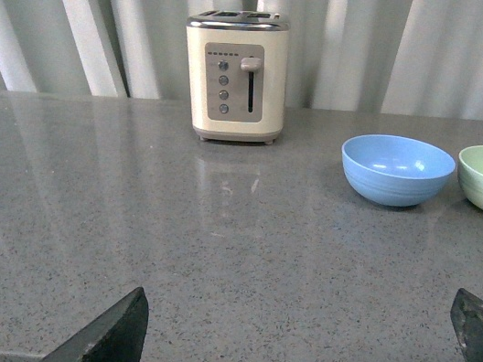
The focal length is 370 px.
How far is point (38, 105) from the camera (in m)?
0.78
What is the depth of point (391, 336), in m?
0.27
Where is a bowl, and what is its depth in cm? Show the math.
Position in the image: (377, 177)
Edge pixels: (343, 162), (446, 180)
Span in pixels = sqrt((446 - 343)^2 + (180 - 162)^2) = 105 px
Physical span: about 11.3 cm
Depth = focal length * physical span / span in pixels = 370 * 11.3 / 105 = 39.8 cm
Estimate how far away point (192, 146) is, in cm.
59.2
